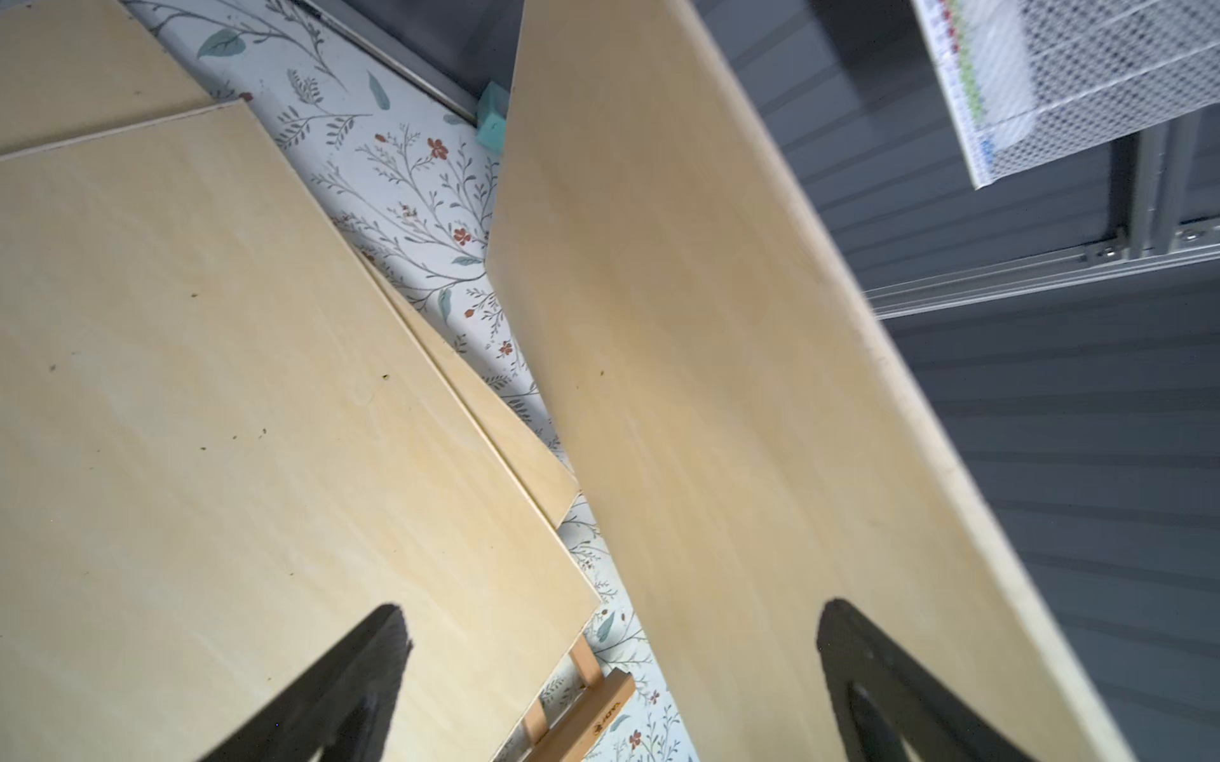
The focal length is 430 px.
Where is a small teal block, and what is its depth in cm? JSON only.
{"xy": [491, 119], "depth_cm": 40.3}
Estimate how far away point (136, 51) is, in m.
0.264
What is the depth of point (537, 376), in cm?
40.1
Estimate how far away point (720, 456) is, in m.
0.195
